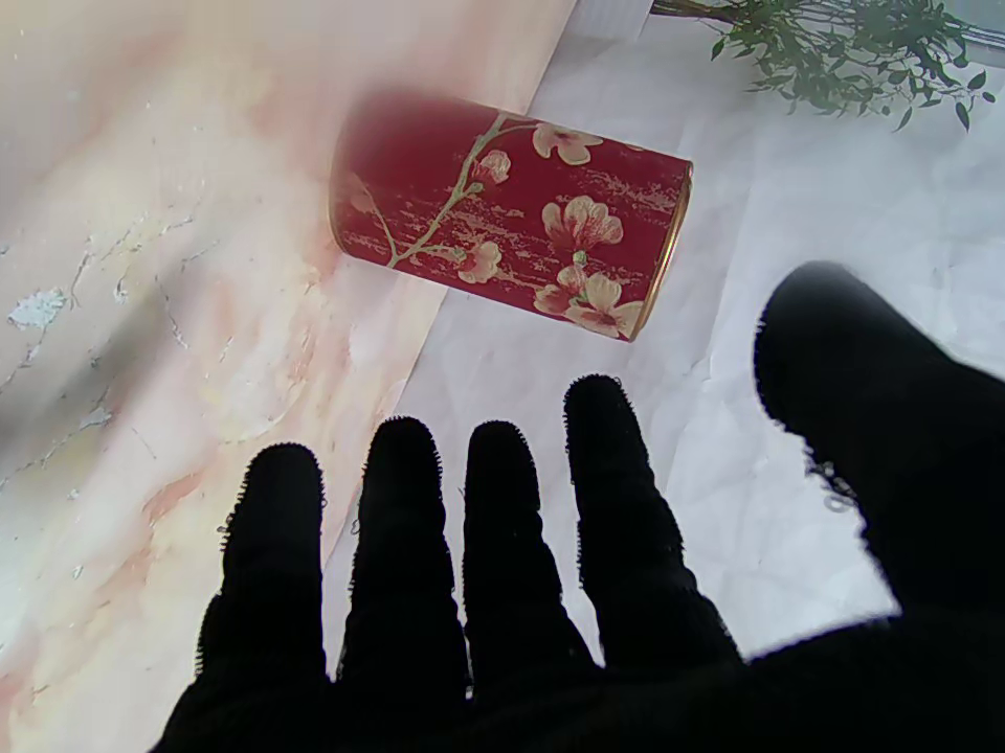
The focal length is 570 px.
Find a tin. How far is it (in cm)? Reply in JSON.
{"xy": [509, 214], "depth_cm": 28.1}
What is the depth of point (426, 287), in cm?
52.7
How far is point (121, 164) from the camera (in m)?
0.18
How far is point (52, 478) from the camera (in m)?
0.19
